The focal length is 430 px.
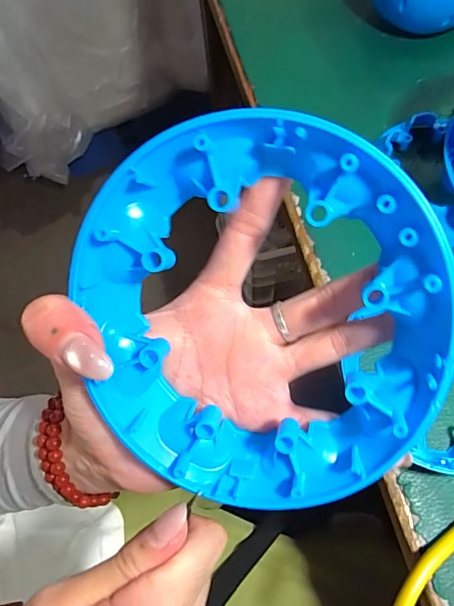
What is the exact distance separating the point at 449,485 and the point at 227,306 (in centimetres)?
20.2

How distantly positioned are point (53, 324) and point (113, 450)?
0.203 feet

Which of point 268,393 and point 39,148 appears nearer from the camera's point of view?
point 268,393

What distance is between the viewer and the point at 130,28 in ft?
3.67

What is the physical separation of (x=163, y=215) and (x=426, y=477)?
23.3 centimetres

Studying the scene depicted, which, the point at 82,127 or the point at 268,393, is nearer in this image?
the point at 268,393

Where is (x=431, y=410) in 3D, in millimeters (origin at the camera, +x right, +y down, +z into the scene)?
(69, 36, 138)

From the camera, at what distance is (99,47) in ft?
3.58

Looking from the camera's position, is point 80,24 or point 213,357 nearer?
point 213,357

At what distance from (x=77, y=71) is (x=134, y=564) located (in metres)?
1.24

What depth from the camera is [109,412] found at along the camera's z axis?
0.17 metres

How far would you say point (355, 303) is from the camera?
0.556 ft

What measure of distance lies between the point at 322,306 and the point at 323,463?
62 millimetres

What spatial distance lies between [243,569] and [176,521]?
0.32 m

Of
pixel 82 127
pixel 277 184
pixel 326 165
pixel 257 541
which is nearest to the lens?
pixel 326 165

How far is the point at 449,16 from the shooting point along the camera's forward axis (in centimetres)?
40.9

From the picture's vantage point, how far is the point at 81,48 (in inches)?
43.05

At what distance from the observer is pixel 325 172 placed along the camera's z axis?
141 mm

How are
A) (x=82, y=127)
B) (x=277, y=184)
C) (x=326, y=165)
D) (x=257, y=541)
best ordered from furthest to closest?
(x=82, y=127) > (x=257, y=541) > (x=277, y=184) > (x=326, y=165)

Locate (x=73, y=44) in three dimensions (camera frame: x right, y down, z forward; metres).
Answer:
(-0.358, -0.611, 1.087)

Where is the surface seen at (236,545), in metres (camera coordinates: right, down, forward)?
(0.012, 0.247, 0.437)

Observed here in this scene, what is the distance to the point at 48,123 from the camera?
106.3 cm

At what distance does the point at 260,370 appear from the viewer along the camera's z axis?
0.581 ft
